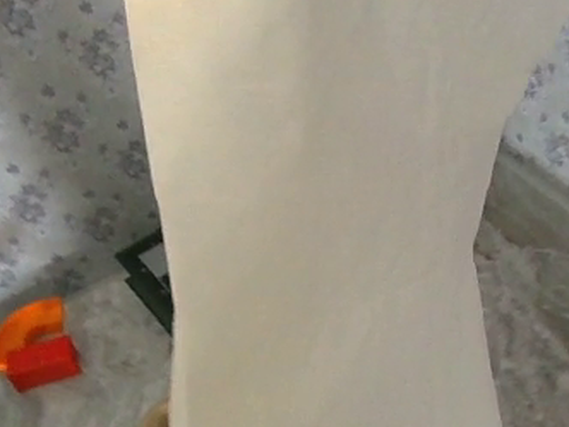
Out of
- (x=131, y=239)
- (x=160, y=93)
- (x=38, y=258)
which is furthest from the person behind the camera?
(x=131, y=239)

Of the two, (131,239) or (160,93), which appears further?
(131,239)

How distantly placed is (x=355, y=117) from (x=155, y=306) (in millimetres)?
591

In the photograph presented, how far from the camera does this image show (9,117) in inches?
25.01

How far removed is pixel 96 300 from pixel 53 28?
282 mm

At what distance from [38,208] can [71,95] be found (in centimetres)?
13.1

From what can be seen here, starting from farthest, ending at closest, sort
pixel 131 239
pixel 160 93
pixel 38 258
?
pixel 131 239, pixel 38 258, pixel 160 93

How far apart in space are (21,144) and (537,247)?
0.541m

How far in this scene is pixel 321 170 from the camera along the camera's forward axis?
0.118 meters

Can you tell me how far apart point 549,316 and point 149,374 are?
393 mm

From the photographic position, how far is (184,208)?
107 mm

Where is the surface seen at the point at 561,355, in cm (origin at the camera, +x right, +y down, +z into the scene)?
(25.9, 13.3, 61.2)

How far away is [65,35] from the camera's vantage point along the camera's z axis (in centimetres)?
62.0

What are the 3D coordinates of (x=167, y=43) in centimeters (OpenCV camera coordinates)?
(-1.8, -2.6, 10.4)

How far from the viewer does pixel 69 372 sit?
65.1 cm

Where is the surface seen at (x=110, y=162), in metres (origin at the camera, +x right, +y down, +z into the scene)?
(-0.185, -0.054, 0.723)

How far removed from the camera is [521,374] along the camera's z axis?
603 mm

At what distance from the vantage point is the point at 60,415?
62.4 centimetres

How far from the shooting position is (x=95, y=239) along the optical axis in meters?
0.772

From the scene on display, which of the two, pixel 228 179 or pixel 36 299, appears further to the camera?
pixel 36 299

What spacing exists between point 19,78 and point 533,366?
0.541m

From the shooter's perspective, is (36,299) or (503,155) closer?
(36,299)

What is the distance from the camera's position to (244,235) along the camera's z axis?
112 millimetres
